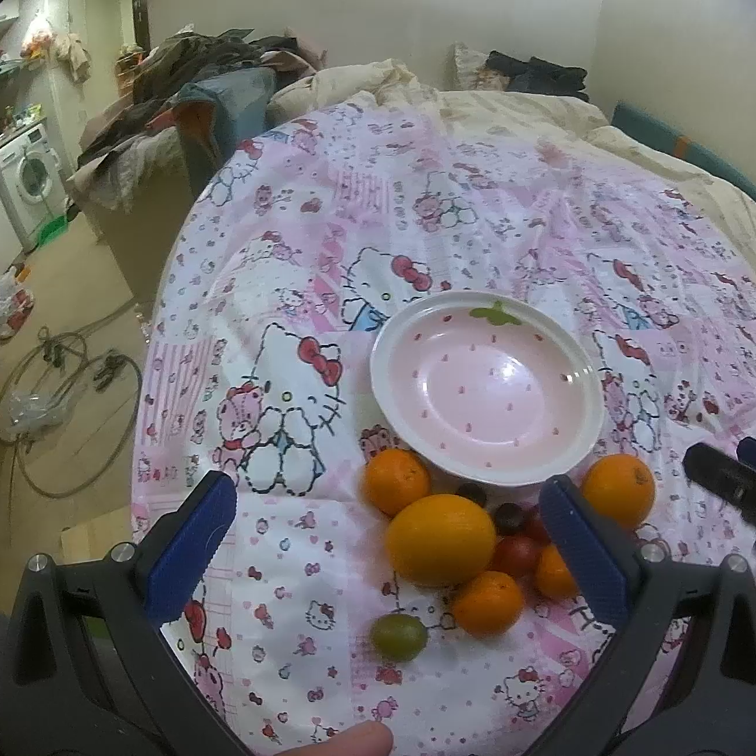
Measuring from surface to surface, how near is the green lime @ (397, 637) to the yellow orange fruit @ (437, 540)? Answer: about 0.020 meters
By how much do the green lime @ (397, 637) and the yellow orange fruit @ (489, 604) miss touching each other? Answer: about 0.019 meters
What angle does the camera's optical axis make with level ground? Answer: about 55 degrees
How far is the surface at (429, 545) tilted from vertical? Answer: about 66 degrees
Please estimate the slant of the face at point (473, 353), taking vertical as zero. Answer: about 86 degrees
